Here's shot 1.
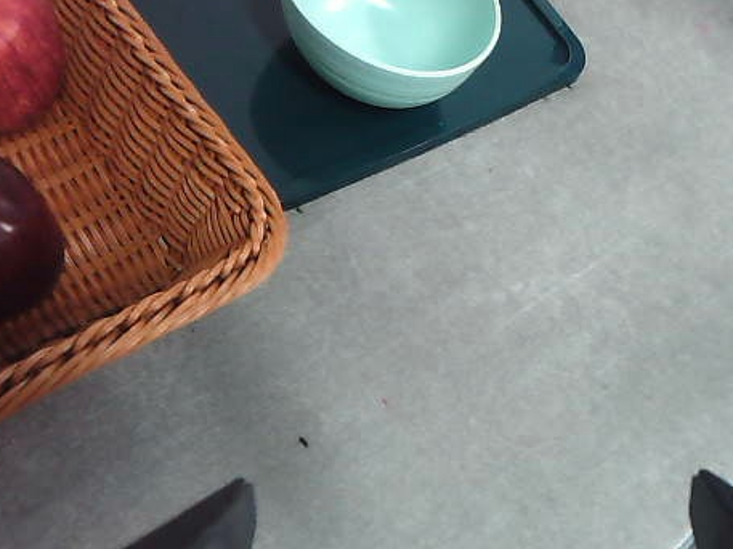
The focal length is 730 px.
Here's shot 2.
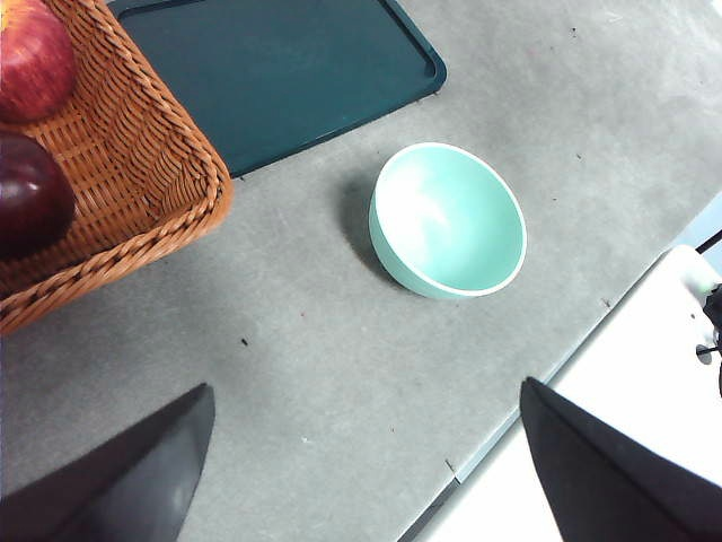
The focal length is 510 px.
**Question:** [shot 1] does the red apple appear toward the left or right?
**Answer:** left

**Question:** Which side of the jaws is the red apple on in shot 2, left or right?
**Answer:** left

